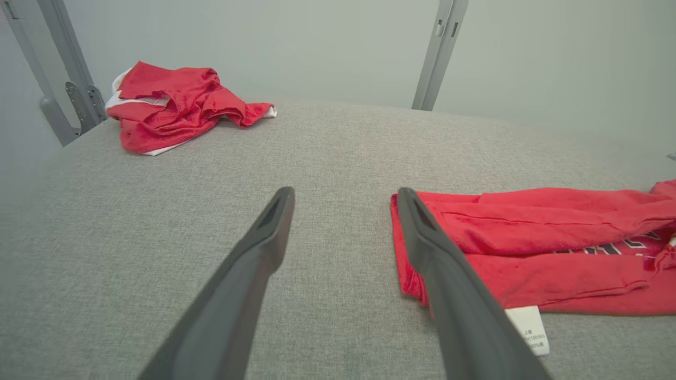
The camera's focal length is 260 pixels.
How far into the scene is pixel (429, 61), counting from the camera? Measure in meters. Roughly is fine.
approx. 0.71 meters
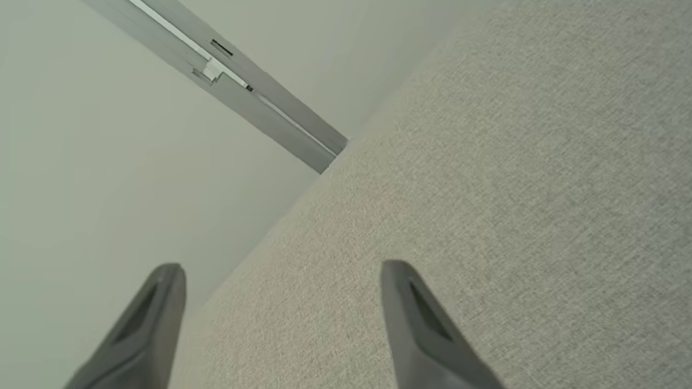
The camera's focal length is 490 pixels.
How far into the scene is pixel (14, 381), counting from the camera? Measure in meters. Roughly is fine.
approx. 0.86 meters
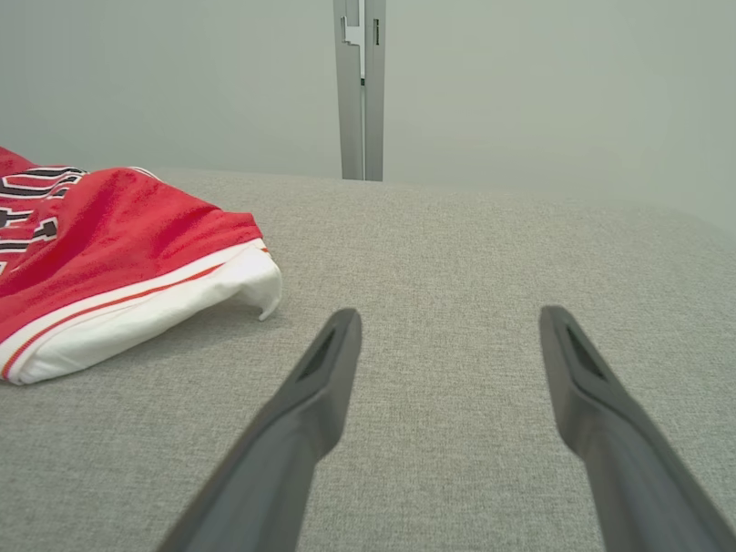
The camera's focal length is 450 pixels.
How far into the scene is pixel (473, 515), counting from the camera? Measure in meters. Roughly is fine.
approx. 0.19 meters
